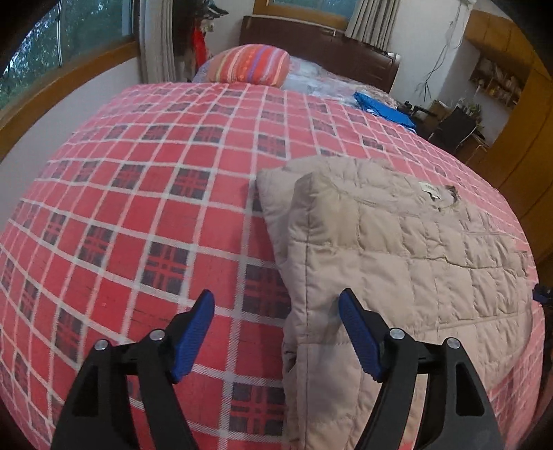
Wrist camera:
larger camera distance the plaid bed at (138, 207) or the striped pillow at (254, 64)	striped pillow
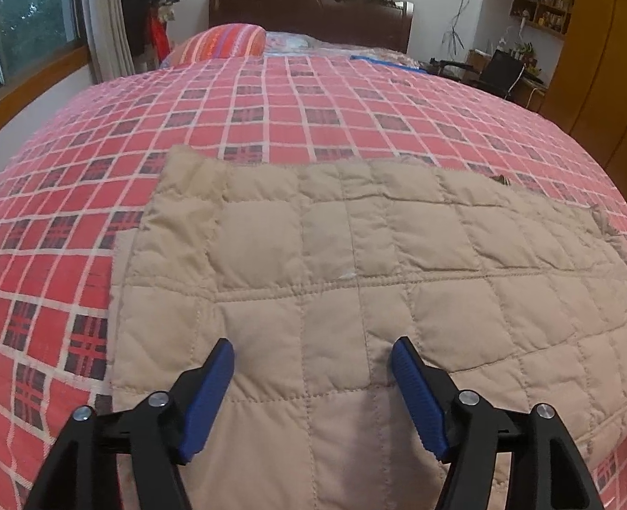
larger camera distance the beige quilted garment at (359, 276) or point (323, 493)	beige quilted garment at (359, 276)
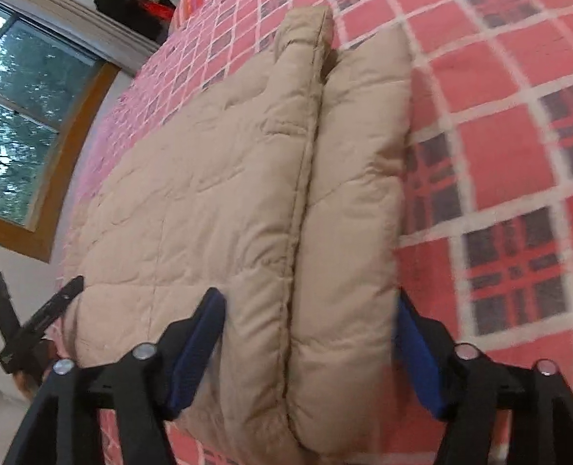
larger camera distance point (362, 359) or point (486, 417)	point (362, 359)
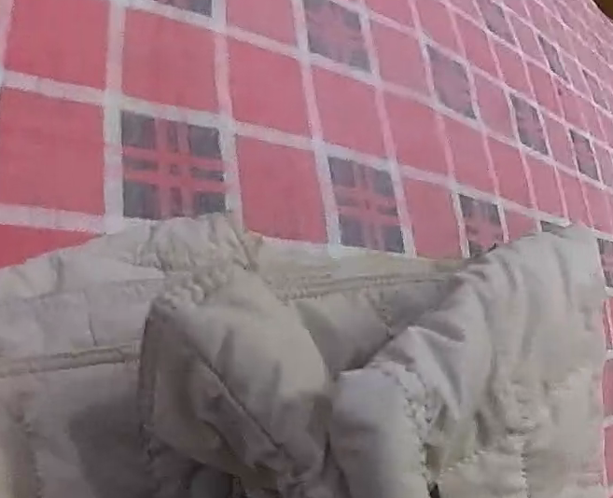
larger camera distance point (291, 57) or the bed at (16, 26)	point (291, 57)
